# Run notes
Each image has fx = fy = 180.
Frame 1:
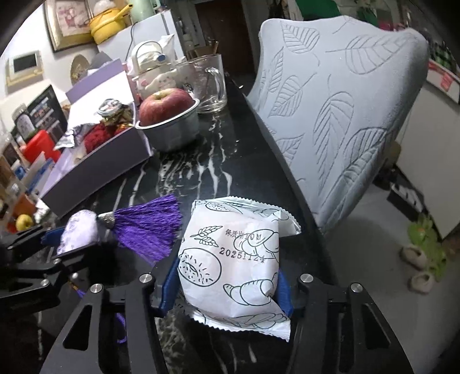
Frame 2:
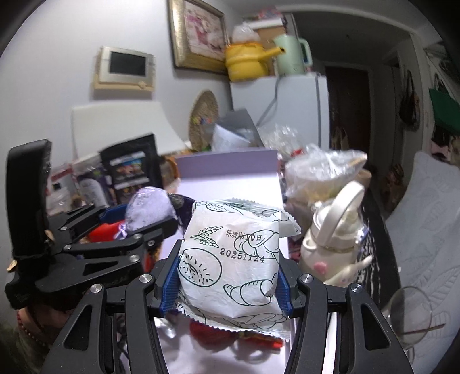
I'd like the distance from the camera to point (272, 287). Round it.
8 centimetres
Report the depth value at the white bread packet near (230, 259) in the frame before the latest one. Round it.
9 centimetres
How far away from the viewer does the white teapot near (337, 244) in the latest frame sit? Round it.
19 centimetres
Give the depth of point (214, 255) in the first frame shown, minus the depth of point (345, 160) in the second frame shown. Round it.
-20 centimetres
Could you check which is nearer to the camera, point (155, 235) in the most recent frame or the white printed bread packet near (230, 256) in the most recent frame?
the white printed bread packet near (230, 256) in the most recent frame
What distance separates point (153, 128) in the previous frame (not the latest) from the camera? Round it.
19 centimetres
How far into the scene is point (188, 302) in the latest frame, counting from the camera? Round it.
8 centimetres
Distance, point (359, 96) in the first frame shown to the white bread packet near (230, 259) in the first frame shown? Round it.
26 centimetres
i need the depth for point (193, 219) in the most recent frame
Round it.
11 centimetres
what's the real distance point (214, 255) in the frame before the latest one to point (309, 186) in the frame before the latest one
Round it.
26 centimetres
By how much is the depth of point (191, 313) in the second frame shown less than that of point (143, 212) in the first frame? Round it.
8 centimetres
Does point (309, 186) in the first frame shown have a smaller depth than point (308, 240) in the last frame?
no
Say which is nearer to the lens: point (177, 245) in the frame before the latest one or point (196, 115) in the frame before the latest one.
point (177, 245) in the frame before the latest one
